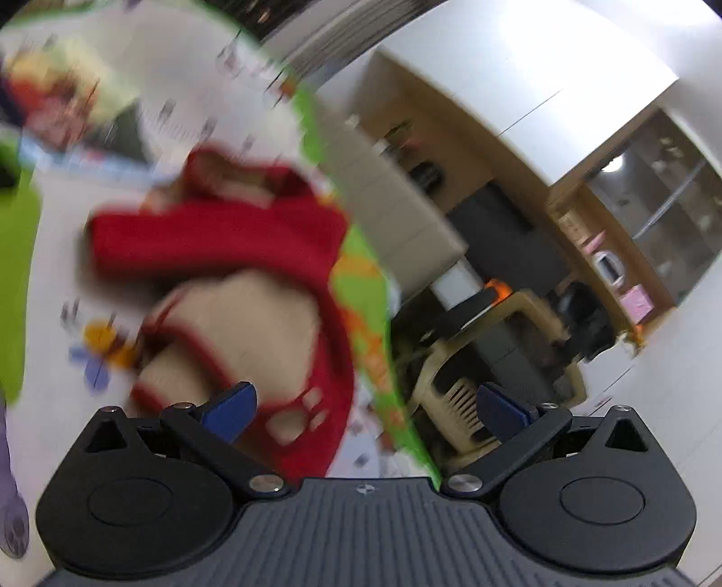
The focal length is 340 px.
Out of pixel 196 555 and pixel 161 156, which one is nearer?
pixel 196 555

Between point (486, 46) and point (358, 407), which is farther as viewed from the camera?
point (486, 46)

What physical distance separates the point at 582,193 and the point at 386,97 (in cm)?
151.0

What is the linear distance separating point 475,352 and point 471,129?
4.514ft

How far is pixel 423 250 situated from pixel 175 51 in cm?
121.9

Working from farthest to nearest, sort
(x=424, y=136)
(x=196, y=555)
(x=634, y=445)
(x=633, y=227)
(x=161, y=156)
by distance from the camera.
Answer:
(x=424, y=136) > (x=633, y=227) > (x=161, y=156) > (x=634, y=445) > (x=196, y=555)

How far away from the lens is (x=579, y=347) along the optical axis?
0.84 metres

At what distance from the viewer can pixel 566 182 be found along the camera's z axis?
1378 mm

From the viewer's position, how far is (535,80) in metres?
1.33

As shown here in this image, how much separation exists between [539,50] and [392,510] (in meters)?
2.21

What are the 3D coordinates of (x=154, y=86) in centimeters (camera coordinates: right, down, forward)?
(-38.6, -40.4, 42.5)

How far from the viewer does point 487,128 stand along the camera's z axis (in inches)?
60.29

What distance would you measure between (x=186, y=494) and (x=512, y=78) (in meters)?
2.01

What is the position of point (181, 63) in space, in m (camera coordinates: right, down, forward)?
(-0.350, -0.464, 0.444)

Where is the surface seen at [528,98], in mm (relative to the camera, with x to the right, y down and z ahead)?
(839, -1078, 1345)

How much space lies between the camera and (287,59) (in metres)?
2.10

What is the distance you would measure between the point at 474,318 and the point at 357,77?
185.5 centimetres

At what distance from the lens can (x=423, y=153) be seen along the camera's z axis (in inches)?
78.69

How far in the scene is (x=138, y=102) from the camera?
1.361 feet

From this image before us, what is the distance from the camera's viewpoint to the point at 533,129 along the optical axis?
1.34 meters

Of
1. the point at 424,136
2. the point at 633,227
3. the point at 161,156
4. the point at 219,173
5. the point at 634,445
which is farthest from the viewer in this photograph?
the point at 424,136

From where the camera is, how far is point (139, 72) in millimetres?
393

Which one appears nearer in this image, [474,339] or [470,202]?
[474,339]
